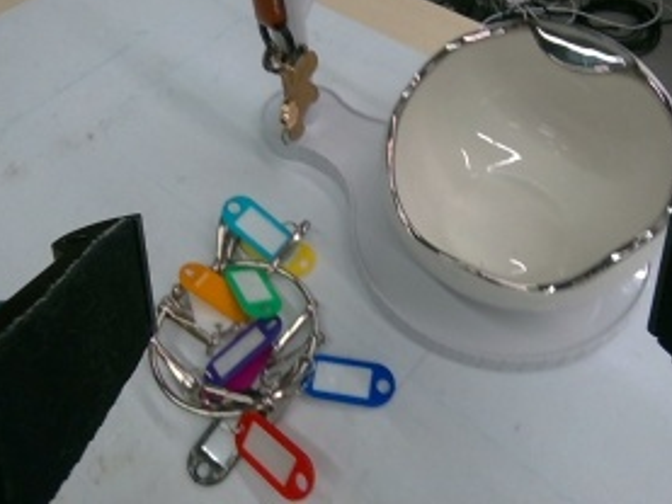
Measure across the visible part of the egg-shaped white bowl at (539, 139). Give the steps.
True size ≈ 12.5 cm
Opposite edges: (536, 23), (536, 308)
Apparent size = 308 - 23 = 285 px
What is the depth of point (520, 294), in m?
0.215
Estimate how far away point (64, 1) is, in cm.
46.5
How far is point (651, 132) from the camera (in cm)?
22.3
